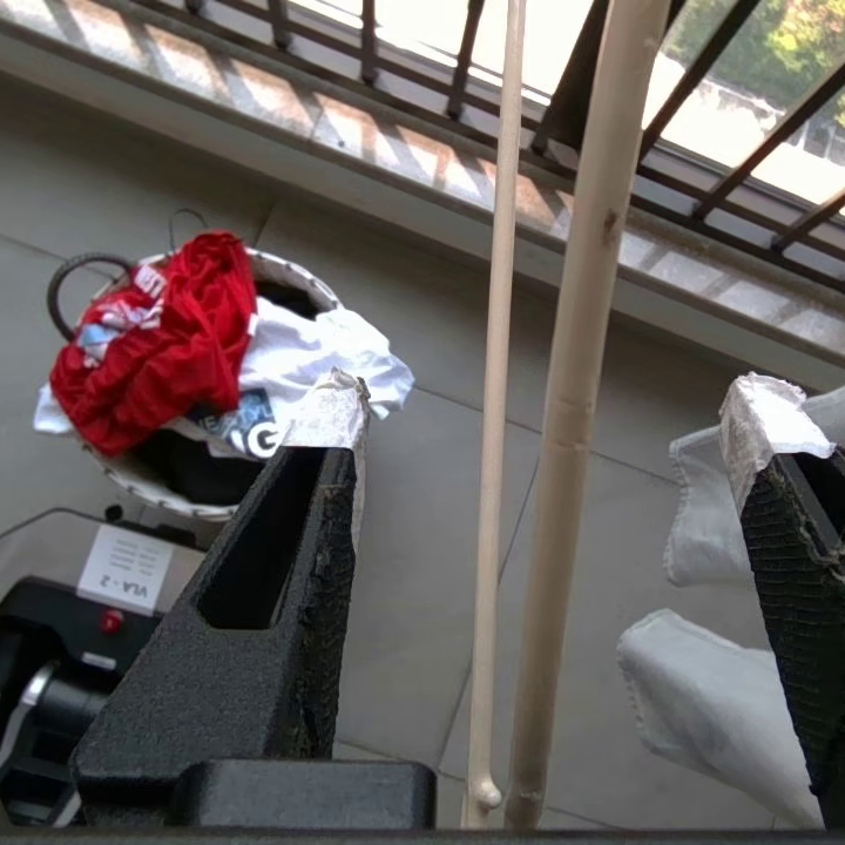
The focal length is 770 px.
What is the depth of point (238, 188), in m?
1.328
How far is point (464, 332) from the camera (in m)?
1.348
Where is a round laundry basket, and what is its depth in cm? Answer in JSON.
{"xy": [292, 289], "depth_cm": 102.6}
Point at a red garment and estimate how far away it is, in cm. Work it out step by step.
Location: (173, 359)
Edges: (62, 408), (255, 299)
Size in pixels = √((255 - 62)² + (408 - 299)²) = 222 px
Real size ≈ 25.7 cm
Distance from the camera = focal length × real size / size in pixels = 770 × 25.7 / 222 = 89.1 cm
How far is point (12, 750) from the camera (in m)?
0.971
